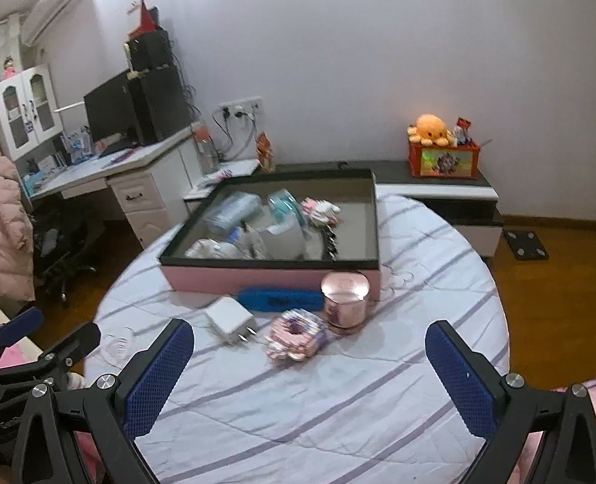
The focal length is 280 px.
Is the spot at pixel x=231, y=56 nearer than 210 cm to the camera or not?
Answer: yes
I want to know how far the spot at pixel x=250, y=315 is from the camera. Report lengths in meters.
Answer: 0.291 m
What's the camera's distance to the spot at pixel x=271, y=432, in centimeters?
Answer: 20.0 cm
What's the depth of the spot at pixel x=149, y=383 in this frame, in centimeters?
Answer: 7.1 cm
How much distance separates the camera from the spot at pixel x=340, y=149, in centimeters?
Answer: 138.8 cm
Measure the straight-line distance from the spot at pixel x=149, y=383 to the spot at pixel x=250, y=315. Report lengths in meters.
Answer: 0.222 m
